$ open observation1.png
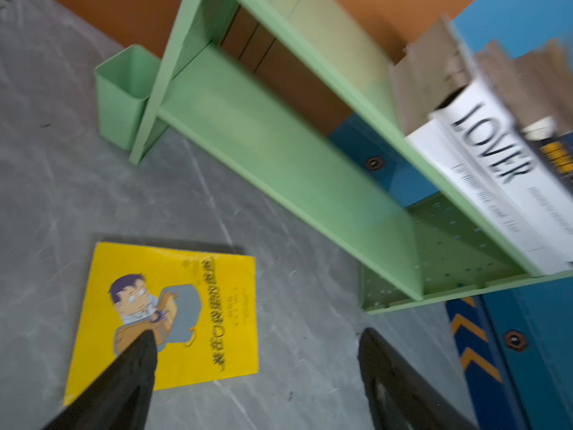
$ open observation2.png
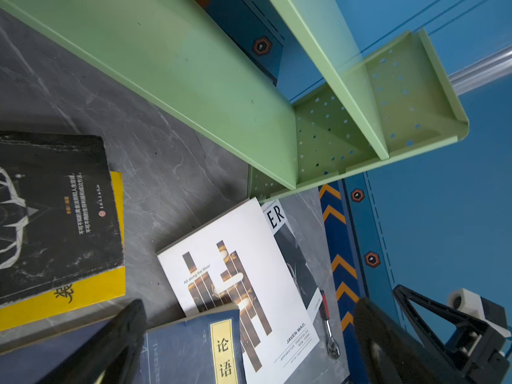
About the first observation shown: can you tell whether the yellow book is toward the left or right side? Left.
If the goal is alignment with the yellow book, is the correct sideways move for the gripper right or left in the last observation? Left.
